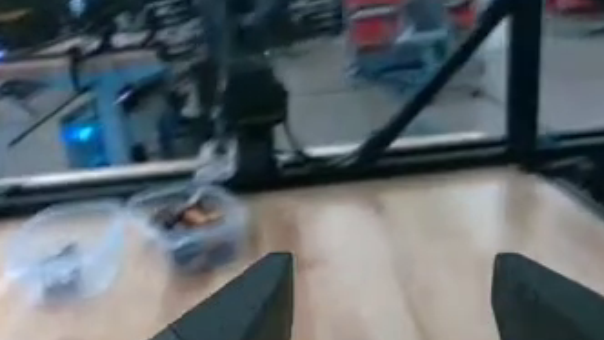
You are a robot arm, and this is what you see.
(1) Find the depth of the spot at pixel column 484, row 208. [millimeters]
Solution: Around 651 millimeters.
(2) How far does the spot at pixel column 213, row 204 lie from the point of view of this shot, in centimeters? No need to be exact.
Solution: Around 66 centimeters.
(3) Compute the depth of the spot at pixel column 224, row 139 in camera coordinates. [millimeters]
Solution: Around 811 millimeters.
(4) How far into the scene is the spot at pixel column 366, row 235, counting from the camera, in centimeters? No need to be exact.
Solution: Around 62 centimeters.
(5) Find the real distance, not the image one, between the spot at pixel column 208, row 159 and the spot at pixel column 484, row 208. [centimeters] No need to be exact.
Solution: Around 39 centimeters.
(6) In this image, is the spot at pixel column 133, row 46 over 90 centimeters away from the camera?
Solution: Yes.
